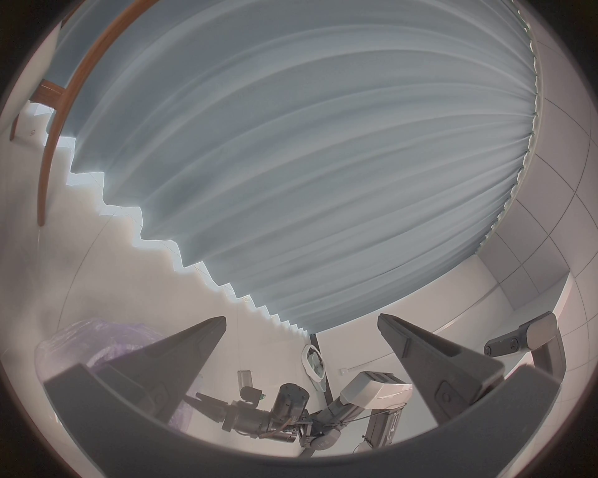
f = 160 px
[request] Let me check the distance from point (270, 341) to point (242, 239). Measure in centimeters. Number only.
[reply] 88.4
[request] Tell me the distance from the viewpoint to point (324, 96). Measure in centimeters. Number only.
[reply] 34.6
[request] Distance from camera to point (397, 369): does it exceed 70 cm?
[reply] yes
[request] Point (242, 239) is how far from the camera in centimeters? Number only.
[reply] 56.7
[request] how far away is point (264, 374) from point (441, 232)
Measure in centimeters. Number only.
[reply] 152.6
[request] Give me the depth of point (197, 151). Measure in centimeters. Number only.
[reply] 37.3
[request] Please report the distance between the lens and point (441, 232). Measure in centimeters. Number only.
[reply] 93.2
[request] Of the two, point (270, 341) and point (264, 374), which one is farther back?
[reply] point (270, 341)
